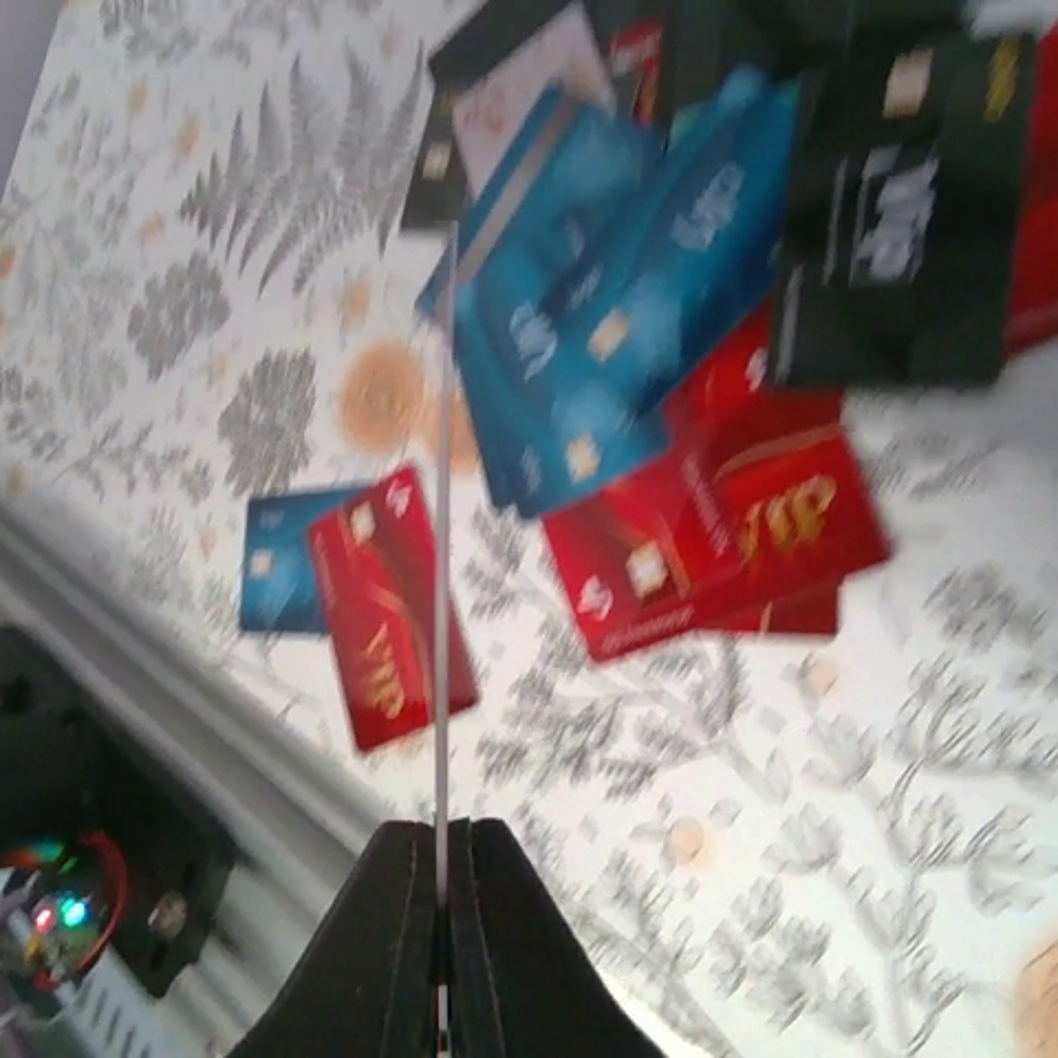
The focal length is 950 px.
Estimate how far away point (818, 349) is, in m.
0.235
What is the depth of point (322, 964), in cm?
6.4
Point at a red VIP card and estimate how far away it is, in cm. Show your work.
Location: (371, 541)
Edge pixels: (361, 497), (416, 731)
Size in the image = √((416 − 361)² + (731 − 497)²) = 240 px
Physical size ≈ 8.3 cm
Distance from the camera = focal length × physical size / size in the image = 950 × 8.3 / 240 = 32.9 cm
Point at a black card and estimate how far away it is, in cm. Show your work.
Location: (909, 170)
Edge pixels: (788, 196), (1014, 224)
Size in the image = √((1014 − 788)² + (224 − 196)²) = 228 px
Physical size ≈ 5.3 cm
Distance from the camera = focal length × physical size / size in the image = 950 × 5.3 / 228 = 22.1 cm
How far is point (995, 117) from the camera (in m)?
0.216
